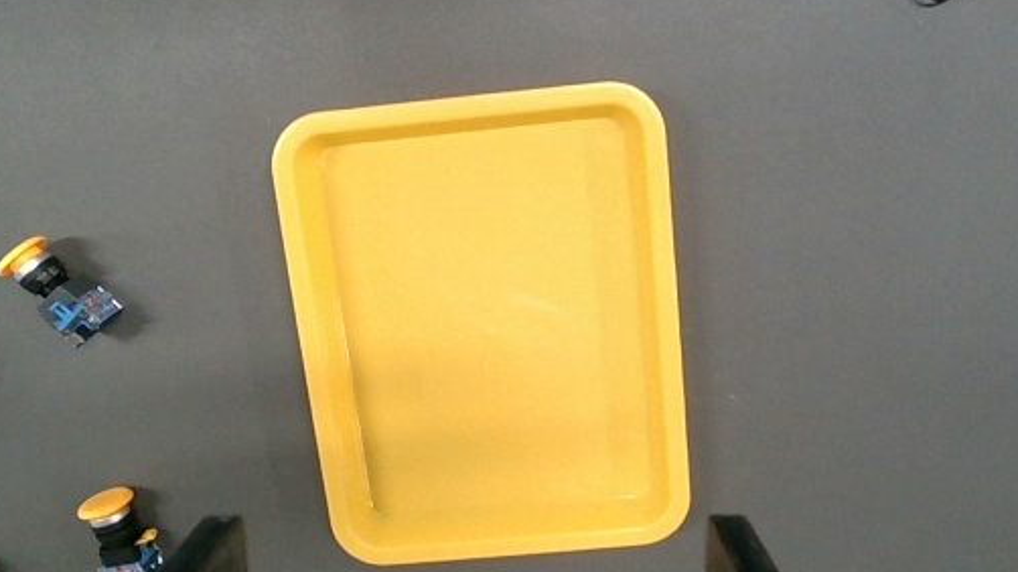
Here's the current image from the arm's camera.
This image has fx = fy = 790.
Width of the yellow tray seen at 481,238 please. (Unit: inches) 10.4 in
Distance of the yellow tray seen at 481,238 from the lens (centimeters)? 56.3 cm
